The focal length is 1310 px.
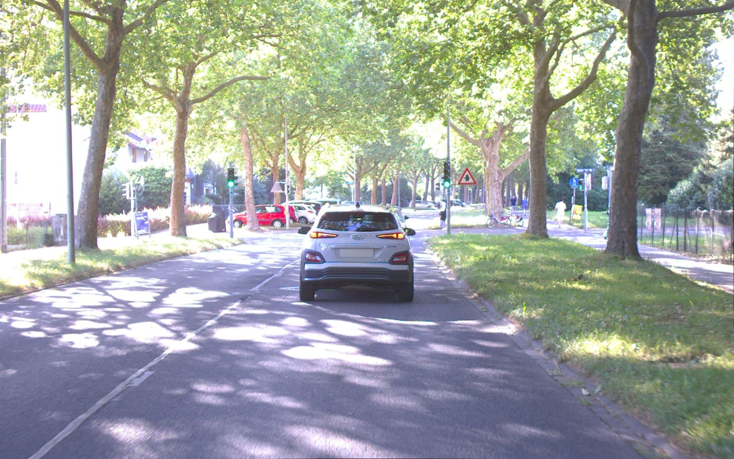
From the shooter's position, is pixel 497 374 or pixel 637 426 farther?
pixel 497 374

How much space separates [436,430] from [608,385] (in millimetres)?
2434

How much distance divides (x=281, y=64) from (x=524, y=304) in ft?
145

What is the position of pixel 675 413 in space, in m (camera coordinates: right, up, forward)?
(2.10, -1.26, 8.82)

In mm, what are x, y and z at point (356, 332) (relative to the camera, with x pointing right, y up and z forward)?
(-92, -1290, 15754)

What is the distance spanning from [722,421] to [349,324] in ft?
29.9

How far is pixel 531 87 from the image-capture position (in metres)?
49.3

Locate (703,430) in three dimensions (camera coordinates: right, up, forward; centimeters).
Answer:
(213, -128, 822)

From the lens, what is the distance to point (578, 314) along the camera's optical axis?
52.9 ft

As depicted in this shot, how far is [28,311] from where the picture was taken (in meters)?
18.5

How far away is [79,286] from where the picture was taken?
79.1ft

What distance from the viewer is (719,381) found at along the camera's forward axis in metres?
9.97

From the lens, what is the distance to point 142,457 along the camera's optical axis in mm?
7903

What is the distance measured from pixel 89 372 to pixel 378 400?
308 centimetres

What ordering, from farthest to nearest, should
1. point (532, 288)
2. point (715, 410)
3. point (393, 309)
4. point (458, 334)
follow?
point (532, 288)
point (393, 309)
point (458, 334)
point (715, 410)

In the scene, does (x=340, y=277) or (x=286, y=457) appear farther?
(x=340, y=277)

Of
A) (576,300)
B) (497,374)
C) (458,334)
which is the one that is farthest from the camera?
(576,300)

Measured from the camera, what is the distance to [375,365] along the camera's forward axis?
1252cm

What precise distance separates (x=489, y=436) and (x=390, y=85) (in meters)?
61.9

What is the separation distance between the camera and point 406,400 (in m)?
10.3

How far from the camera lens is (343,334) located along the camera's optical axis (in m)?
15.5

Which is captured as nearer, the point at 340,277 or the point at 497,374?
the point at 497,374

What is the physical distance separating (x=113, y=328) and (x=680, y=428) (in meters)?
9.13
